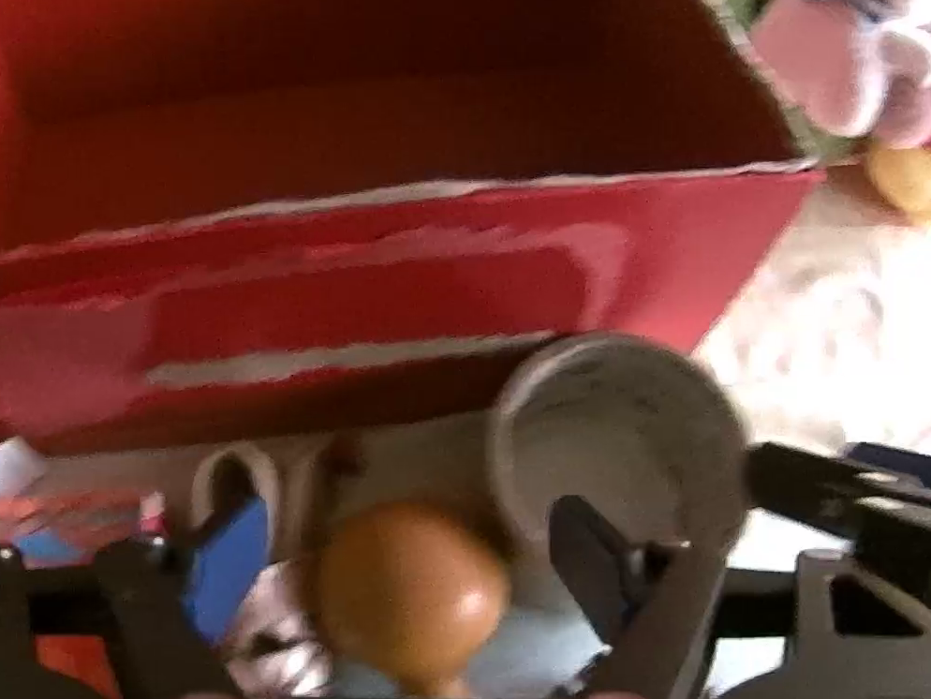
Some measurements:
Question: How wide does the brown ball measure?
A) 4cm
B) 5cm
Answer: B)

